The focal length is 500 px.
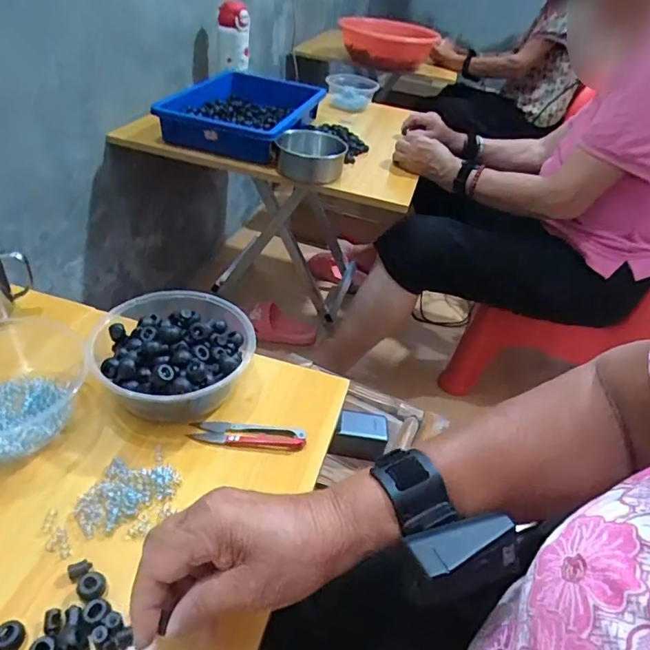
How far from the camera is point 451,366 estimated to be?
3.912 ft

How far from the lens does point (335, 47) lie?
5.035 feet

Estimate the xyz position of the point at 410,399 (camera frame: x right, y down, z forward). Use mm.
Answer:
(210, 181, 1214)

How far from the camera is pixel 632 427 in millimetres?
300

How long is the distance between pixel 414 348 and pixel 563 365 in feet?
1.20

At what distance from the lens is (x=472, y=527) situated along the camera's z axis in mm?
285

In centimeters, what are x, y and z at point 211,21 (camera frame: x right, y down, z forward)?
(-24.6, -65.9, 108.0)

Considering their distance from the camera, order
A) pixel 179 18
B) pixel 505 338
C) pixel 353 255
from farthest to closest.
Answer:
1. pixel 353 255
2. pixel 505 338
3. pixel 179 18

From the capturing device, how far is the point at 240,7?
3.401 ft

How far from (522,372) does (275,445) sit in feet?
2.98

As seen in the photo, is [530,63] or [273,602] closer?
[273,602]

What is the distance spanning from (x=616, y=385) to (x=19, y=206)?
0.84 m

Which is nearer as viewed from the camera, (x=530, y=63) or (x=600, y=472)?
(x=600, y=472)

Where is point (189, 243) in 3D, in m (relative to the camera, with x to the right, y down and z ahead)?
(-0.356, -0.213, 1.298)

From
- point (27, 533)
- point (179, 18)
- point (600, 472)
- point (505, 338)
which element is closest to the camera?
point (600, 472)

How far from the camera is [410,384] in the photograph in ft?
4.07

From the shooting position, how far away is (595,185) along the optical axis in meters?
0.82

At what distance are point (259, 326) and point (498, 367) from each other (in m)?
0.59

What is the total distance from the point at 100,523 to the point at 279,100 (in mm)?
965

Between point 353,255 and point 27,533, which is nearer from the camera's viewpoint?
point 27,533

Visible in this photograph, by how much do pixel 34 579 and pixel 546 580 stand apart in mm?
320

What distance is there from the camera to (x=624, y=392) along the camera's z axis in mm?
311

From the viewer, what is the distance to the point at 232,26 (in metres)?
1.08
